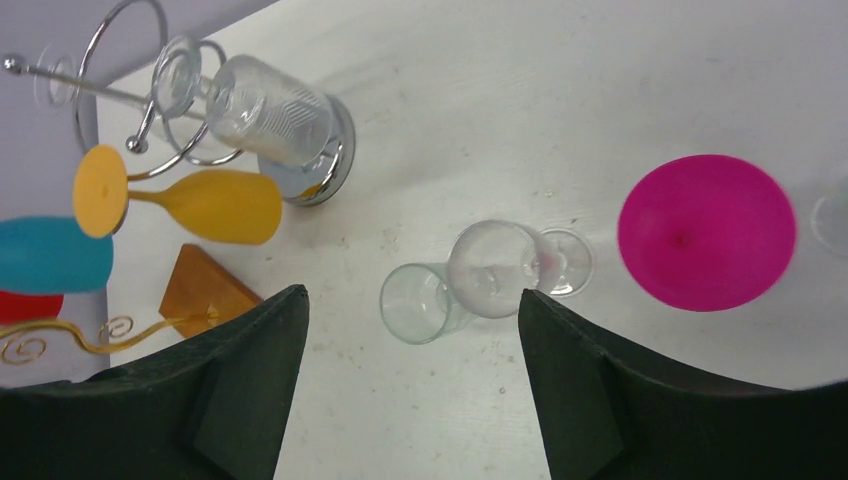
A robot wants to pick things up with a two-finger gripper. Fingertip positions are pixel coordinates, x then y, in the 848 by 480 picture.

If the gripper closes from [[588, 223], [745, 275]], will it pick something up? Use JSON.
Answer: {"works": false, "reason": "finger_hits_object"}

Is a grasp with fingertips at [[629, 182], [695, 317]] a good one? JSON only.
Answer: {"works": true}

